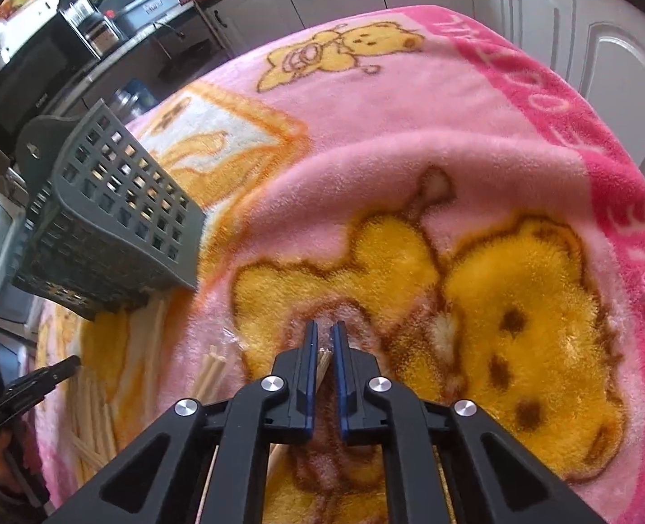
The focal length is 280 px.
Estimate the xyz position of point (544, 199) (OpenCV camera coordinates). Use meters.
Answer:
(0.121, -0.034, 0.112)

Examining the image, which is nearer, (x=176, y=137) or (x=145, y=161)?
(x=145, y=161)

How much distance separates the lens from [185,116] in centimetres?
32.5

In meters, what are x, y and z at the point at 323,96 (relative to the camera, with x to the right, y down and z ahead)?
(0.001, -0.150, 0.219)

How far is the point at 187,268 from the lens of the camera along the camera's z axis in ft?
0.550

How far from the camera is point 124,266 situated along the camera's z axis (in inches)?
5.60

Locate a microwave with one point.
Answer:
[25,78]

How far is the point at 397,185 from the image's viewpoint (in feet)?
0.471

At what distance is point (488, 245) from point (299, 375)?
106 mm

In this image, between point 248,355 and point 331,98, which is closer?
point 248,355

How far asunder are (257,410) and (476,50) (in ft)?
1.082

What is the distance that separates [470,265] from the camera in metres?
0.120

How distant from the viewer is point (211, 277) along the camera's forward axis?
0.170m

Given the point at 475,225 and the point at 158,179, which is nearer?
the point at 475,225

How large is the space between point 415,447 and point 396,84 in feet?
0.811

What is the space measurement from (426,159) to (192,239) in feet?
0.526

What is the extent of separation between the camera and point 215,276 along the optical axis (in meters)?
0.169

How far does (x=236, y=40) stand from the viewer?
1.054 meters
